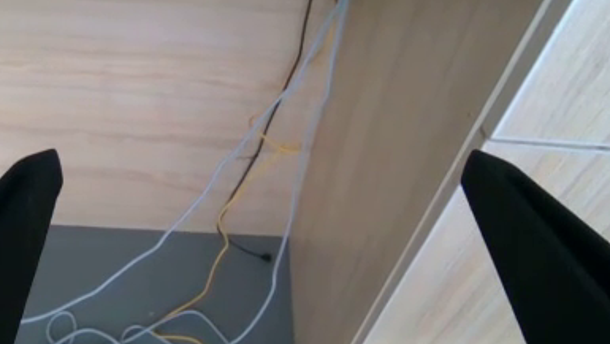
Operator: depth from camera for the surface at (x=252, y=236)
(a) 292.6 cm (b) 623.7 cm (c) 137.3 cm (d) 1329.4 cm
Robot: c
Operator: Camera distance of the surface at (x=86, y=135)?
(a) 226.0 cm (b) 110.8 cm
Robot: b
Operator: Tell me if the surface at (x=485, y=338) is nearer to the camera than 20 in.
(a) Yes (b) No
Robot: b
